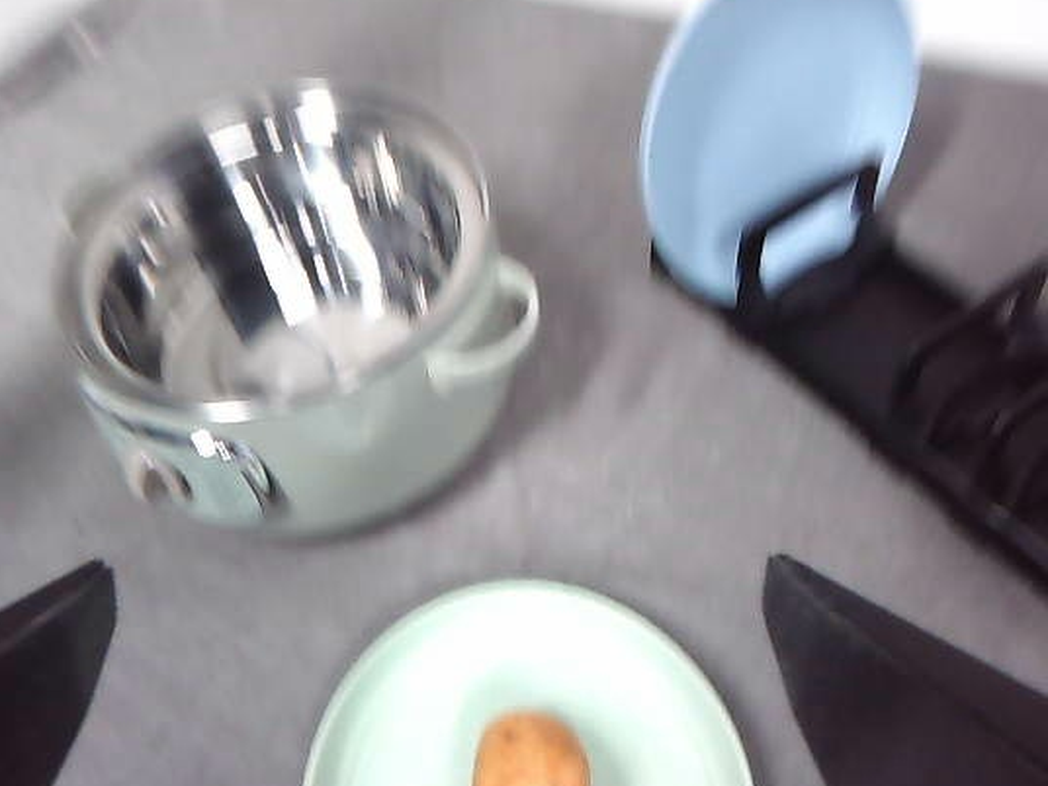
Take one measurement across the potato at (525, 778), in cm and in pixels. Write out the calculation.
True size ~ 4.9 cm
Opposite edges: (474, 778), (589, 778)
Size in the image = 589 - 474 = 115 px
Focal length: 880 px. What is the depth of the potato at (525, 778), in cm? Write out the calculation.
Distance from the camera = focal length * true size / size in the image = 880 * 4.9 / 115 = 37.5 cm
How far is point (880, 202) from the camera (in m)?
0.607
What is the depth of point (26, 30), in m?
0.355
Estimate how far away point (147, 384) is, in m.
0.434
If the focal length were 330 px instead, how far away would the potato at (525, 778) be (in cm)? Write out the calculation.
Distance from the camera = focal length * true size / size in the image = 330 * 4.9 / 115 = 14.1 cm
